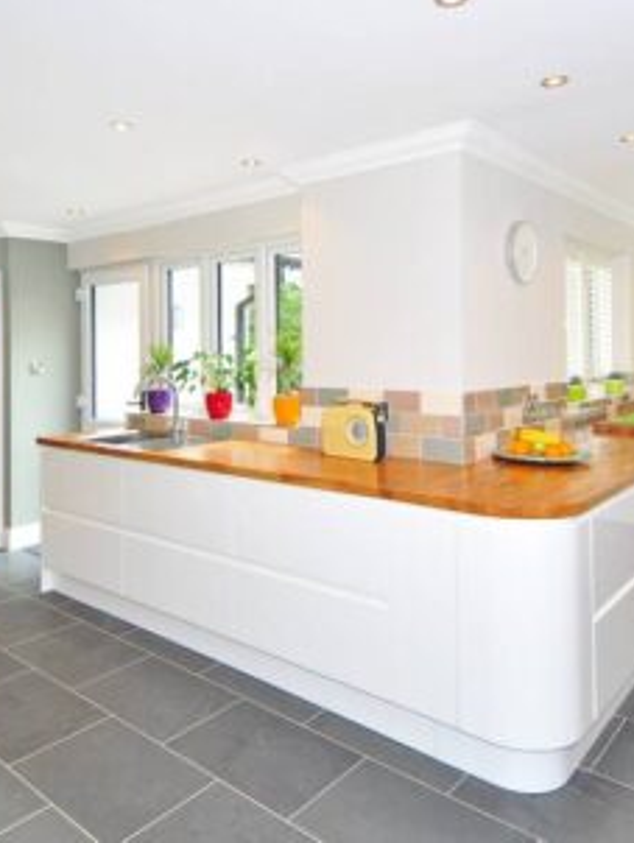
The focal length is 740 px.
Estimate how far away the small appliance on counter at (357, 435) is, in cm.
316.8
